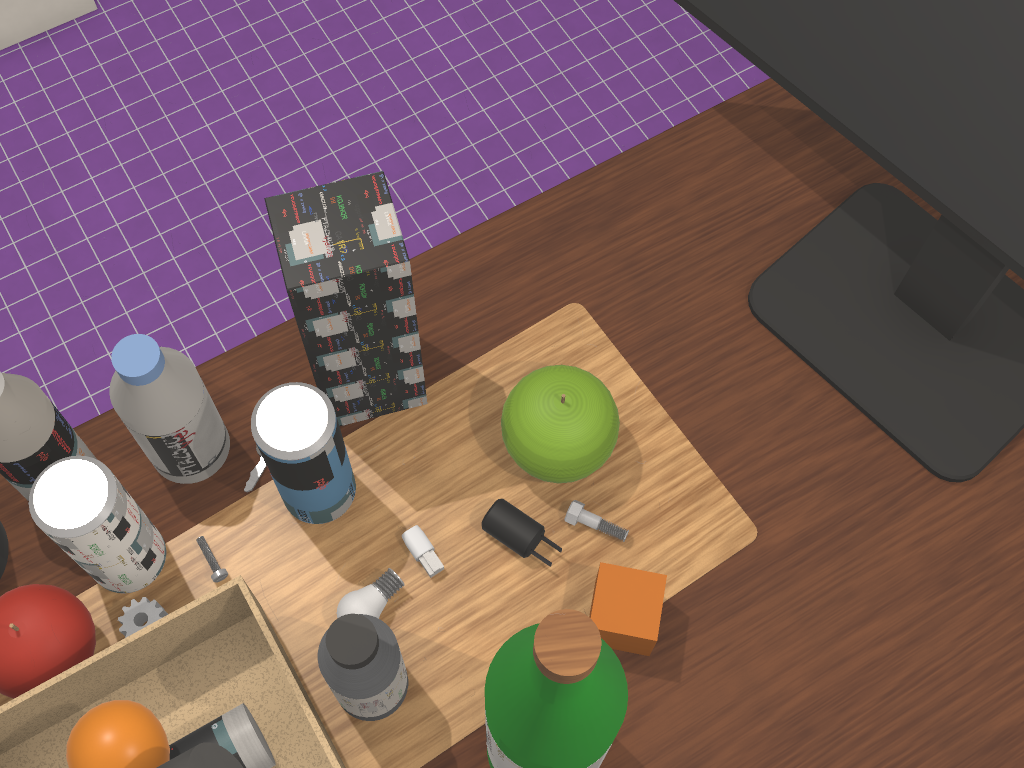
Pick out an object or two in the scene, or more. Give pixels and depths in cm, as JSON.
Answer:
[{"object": "box", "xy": [351, 294], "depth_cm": 75.4}, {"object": "can", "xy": [304, 451], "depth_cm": 77.0}]

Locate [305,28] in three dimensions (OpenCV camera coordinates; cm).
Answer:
(-36.9, -63.6, 222.5)

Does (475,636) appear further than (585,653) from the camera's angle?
Yes

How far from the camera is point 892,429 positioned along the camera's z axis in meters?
0.916

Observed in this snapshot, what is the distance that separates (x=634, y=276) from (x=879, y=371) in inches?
7.86

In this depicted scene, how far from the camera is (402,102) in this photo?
2.160 metres

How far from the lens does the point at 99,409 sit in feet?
6.270

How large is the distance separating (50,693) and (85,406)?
120.6 cm

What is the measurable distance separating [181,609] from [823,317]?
51.6 cm

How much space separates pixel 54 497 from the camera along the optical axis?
0.754 metres

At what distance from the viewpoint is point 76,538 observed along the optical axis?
0.751m

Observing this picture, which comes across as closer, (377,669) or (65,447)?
(377,669)

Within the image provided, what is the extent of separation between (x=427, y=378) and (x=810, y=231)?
32.6 cm

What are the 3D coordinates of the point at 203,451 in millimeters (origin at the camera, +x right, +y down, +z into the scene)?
(-215, 47, 868)

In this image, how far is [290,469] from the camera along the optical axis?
0.786 m

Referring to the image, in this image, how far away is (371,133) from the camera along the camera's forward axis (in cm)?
213.2

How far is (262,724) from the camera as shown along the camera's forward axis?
827mm
